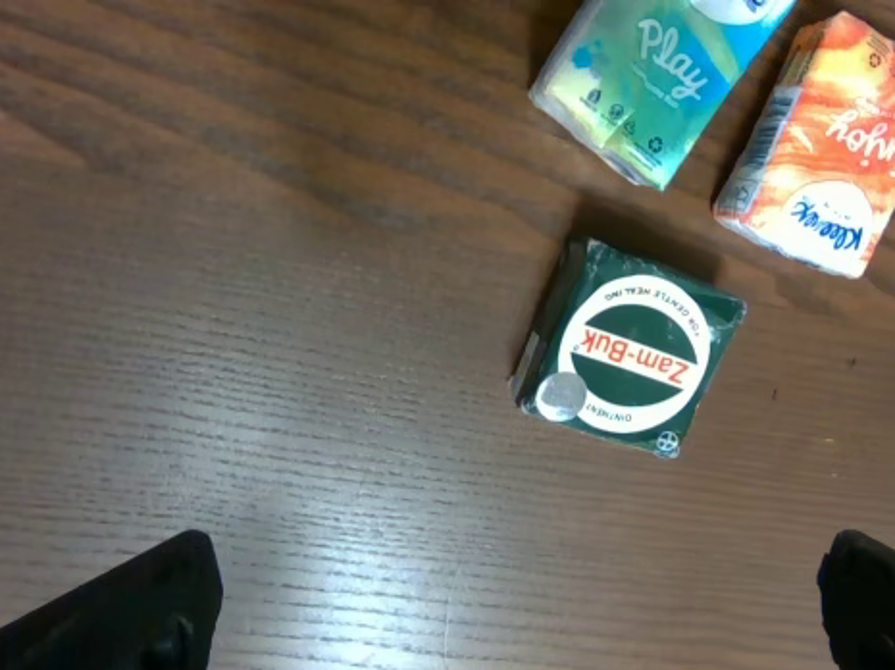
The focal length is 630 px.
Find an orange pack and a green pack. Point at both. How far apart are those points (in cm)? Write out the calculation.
Orange pack: pixel (859, 103), depth ≈ 20.2 cm
Green pack: pixel (636, 326), depth ≈ 20.6 cm
Gap across the image ≈ 10.3 cm
Depth gap = 20.6 − 20.2 = 0.4 cm
Straight-line distance = √(gap across the image² + depth gap²) = √(10.3² + 0.4²) = 10.3 cm
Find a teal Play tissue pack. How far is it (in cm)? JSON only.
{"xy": [653, 56], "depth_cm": 18.1}
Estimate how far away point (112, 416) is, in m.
0.201
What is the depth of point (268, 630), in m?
0.231
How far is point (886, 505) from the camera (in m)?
0.287
